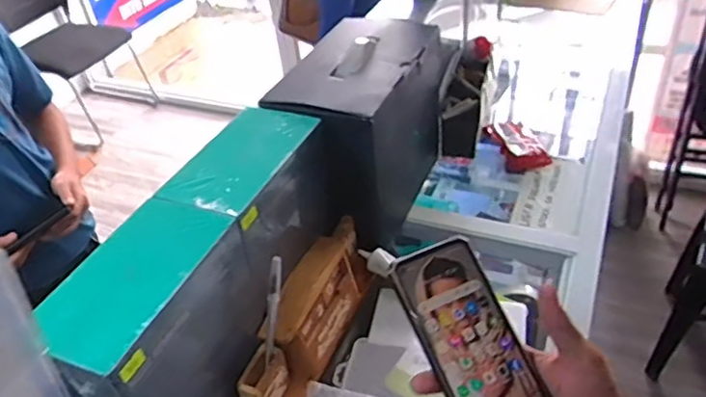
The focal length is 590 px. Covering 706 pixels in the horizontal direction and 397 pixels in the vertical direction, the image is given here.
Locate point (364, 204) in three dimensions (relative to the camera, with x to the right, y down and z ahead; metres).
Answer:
(0.012, 0.007, 0.660)

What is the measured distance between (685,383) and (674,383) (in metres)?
0.025

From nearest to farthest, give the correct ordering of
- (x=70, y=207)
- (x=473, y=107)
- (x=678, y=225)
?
(x=473, y=107) < (x=70, y=207) < (x=678, y=225)

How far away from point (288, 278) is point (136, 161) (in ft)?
7.439

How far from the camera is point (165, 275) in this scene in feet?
1.632

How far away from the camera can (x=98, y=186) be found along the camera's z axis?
2580mm

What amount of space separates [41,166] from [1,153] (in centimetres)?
9.5

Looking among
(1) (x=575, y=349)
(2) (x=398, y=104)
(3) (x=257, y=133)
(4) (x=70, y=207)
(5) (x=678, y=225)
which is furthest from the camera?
(5) (x=678, y=225)

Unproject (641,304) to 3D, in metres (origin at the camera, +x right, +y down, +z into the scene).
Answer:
(0.866, 0.319, 1.784)

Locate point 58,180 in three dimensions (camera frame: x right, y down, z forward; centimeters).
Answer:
(-54.6, -3.3, 110.2)

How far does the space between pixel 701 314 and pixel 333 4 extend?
1.114 m

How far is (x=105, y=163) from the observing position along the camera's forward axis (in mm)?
2681

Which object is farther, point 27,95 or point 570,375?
point 27,95

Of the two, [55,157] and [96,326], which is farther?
[55,157]

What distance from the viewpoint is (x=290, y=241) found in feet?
2.097

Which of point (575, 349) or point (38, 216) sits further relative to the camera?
point (38, 216)

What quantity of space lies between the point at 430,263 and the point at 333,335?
0.542 ft

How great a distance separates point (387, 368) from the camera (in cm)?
58.9

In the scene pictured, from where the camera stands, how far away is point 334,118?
0.596 m

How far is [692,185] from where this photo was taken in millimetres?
1996

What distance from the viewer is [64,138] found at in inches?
46.58

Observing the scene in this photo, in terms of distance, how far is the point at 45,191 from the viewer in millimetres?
1095

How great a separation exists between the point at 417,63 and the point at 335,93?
0.114 metres
